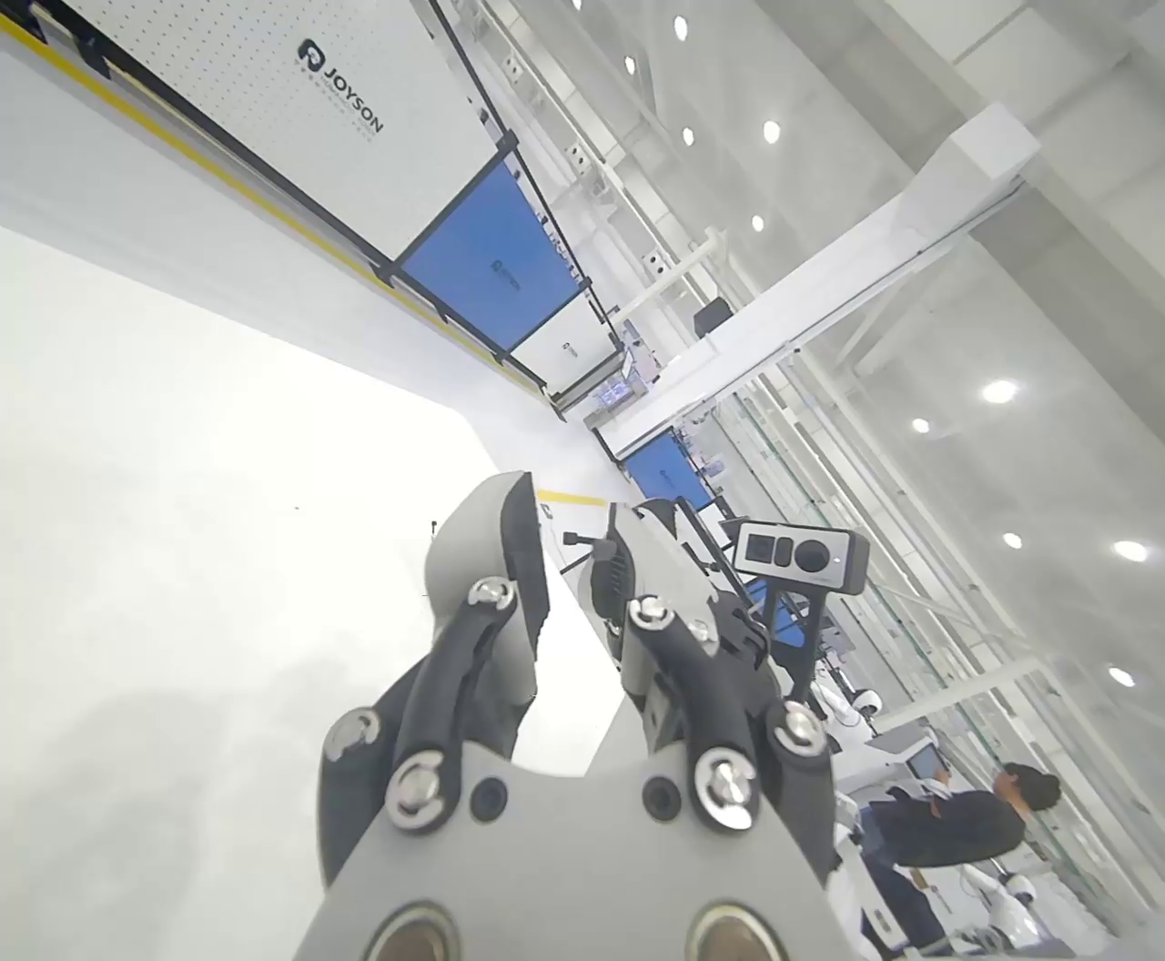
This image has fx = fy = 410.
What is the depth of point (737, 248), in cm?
442.2
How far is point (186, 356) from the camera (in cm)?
33.6
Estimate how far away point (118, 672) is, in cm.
20.3
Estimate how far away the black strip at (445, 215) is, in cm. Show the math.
Actual size: about 77.0 cm
Edges: (406, 261), (515, 134)
Size in pixels = sqrt((515 - 406)^2 + (261 - 134)^2) = 167 px
Depth = focal length * actual size / size in pixels = 410 * 77.0 / 167 = 189.0 cm
